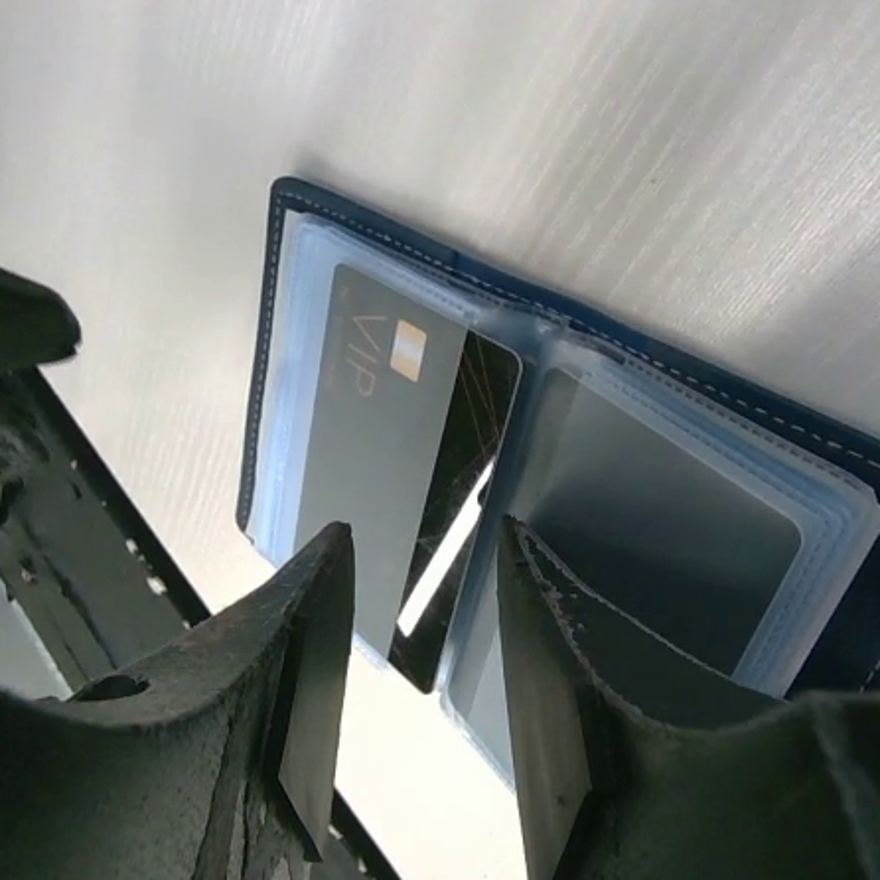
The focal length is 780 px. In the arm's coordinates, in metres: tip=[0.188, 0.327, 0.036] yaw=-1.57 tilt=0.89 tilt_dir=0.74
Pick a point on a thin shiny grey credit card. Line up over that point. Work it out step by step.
Thin shiny grey credit card: at (413, 405)
Going straight down, the gripper lands at: (468, 518)
Gap right in the picture: about -0.015 m
Gap up in the picture: about 0.021 m
Picture right, in the arm's axes = (cos(yaw), sin(yaw)) = (cos(-1.57), sin(-1.57)) = (0.001, -1.000)
Picture up, in the arm's axes = (-sin(yaw), cos(yaw)) = (1.000, 0.001)
Move = gap right * picture right + gap up * picture up = -0.015 * (0.001, -1.000) + 0.021 * (1.000, 0.001) = (0.021, 0.015) m
Target = tip + move = (0.188, 0.327) + (0.021, 0.015) = (0.209, 0.342) m
Length of the move = sqrt(0.021^2 + 0.015^2) = 0.026 m
Lined up before moving (within 0.02 m)? 0.026 >= 0.02, so no
